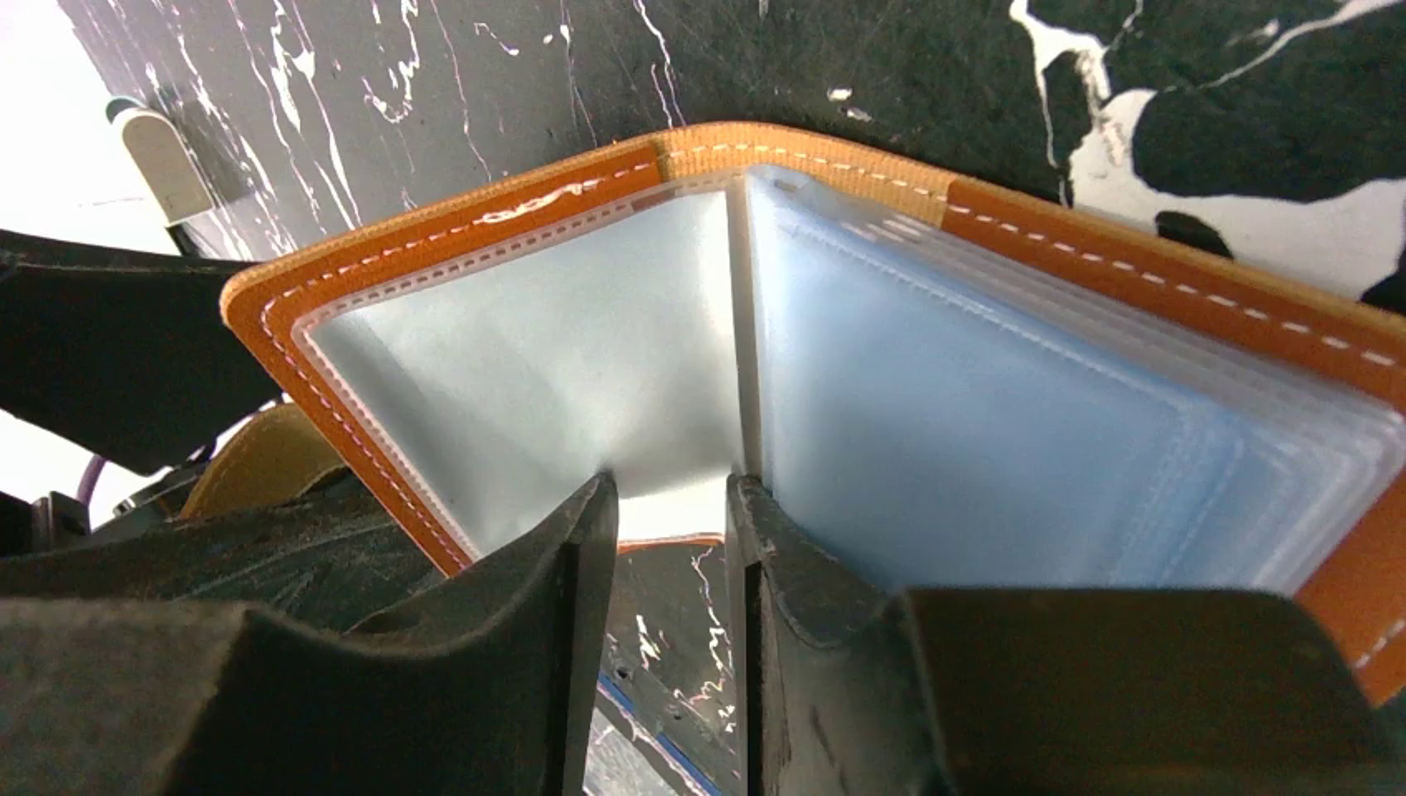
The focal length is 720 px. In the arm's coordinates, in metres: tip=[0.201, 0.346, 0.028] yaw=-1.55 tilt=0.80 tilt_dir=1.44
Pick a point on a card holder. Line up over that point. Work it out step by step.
Card holder: pixel (1012, 388)
Where the gripper would land: (666, 490)
Error right in the picture ≈ 0.055 m
Error up in the picture ≈ 0.062 m
Picture right, in the arm's axes = (cos(yaw), sin(yaw)) = (cos(-1.55), sin(-1.55)) = (0.021, -1.000)
Picture up, in the arm's axes = (-sin(yaw), cos(yaw)) = (1.000, 0.021)
Move = error right * picture right + error up * picture up = 0.055 * (0.021, -1.000) + 0.062 * (1.000, 0.021) = (0.063, -0.054) m
Goal = tip + move = (0.201, 0.346) + (0.063, -0.054) = (0.264, 0.292) m
Length of the move = sqrt(0.063^2 + (-0.054)^2) = 0.083 m
Lined up before moving (within 0.02 m)? 0.083 >= 0.02, so no
